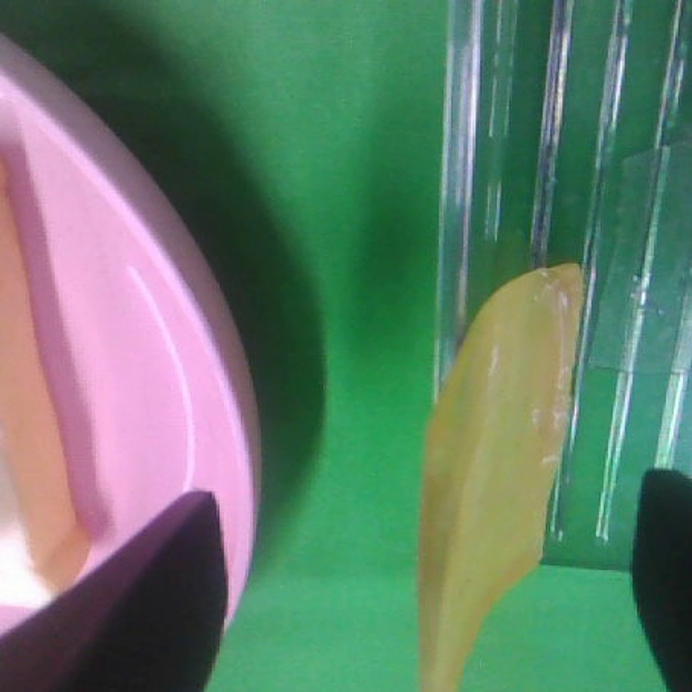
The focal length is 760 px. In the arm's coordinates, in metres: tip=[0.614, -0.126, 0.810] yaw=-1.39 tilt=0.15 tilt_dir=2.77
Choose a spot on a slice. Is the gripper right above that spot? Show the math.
Slice: at (497, 427)
Where the gripper would land: (430, 344)
Error right in the image ≈ 0.014 m
Error up in the image ≈ 0.001 m
Image right, in the arm's axes = (cos(yaw), sin(yaw)) = (cos(-1.39), sin(-1.39)) = (0.180, -0.984)
Image up, in the arm's axes = (-sin(yaw), cos(yaw)) = (0.984, 0.180)
Move = error right × image right + error up × image up = 0.014 × (0.180, -0.984) + 0.001 × (0.984, 0.180) = (0.004, -0.014) m
New position = tip + move = (0.614, -0.126) + (0.004, -0.014) = (0.618, -0.140) m
Length of the move = √(0.004² + (-0.014)²) = 0.015 m
Lined up (within 0.02 m)? 0.015 < 0.02, so yes
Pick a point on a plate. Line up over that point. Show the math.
Plate: at (137, 339)
Where the gripper would land: (430, 344)
Error right in the image ≈ -0.069 m
Error up in the image ≈ -0.002 m
Image right, in the arm's axes = (cos(yaw), sin(yaw)) = (cos(-1.39), sin(-1.39)) = (0.180, -0.984)
Image up, in the arm's axes = (-sin(yaw), cos(yaw)) = (0.984, 0.180)
Move = error right × image right + error up × image up = -0.069 × (0.180, -0.984) + (-0.002) × (0.984, 0.180) = (-0.014, 0.068) m
New position = tip + move = (0.614, -0.126) + (-0.014, 0.068) = (0.600, -0.058) m
Length of the move = √((-0.014)² + 0.068²) = 0.069 m
Lined up to begin with (within 0.02 m)? 0.069 ≥ 0.02, so no
